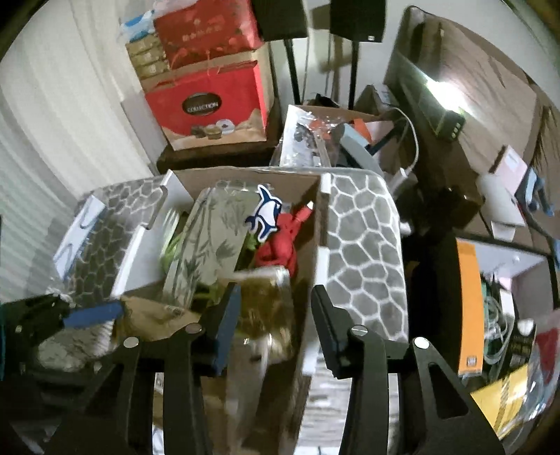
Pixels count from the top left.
hey which is further back, the red gift box near (x=209, y=108) or pixel (x=372, y=238)
The red gift box near (x=209, y=108) is the more distant one.
From the viewpoint of this shot, is pixel (x=403, y=338) under 40 centimeters away? Write 1 for yes and 0 for no.
1
Compute the norm of the vector from the red gift box near (x=209, y=108) to pixel (x=306, y=212).
About 49.1 centimeters apart.
Say how far pixel (x=316, y=396) is from pixel (x=403, y=338).
Estimated: 10.3 centimeters.
